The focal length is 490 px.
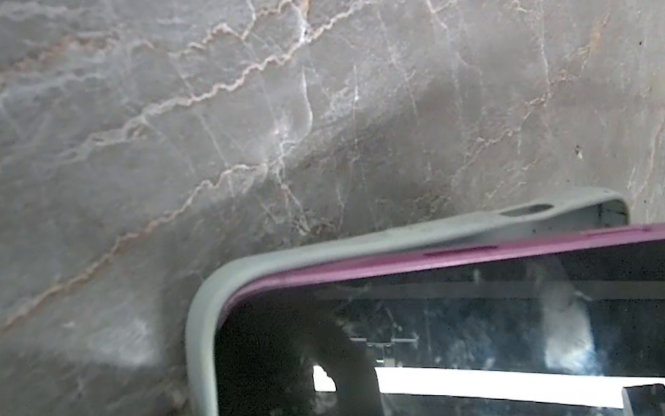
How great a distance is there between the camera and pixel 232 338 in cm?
9.2

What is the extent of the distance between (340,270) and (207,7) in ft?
0.19

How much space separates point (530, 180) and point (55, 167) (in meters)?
0.18

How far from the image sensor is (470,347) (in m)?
0.11

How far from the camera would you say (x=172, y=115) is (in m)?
0.09

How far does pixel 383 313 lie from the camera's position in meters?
0.10

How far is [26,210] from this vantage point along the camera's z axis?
0.250ft

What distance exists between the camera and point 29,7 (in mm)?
73

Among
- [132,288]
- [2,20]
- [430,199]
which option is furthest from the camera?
[430,199]

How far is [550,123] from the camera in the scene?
0.22m

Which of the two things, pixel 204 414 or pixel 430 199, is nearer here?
pixel 204 414

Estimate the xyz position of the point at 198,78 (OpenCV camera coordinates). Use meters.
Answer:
(-0.028, -0.025, 0.096)

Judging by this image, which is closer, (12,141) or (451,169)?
(12,141)

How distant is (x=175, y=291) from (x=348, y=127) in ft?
0.19

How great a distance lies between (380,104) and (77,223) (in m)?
0.09

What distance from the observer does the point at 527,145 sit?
202 millimetres

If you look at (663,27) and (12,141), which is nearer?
(12,141)

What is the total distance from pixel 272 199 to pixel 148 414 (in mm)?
48

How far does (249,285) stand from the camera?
0.308ft

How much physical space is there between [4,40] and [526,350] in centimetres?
11.6

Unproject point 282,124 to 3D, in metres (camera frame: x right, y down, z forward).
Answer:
(-0.012, -0.019, 0.113)

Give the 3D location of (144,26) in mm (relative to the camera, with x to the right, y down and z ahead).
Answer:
(-36, -32, 87)

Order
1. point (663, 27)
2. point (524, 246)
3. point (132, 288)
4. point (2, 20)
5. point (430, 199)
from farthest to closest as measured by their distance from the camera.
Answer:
point (663, 27) > point (430, 199) > point (524, 246) > point (132, 288) > point (2, 20)
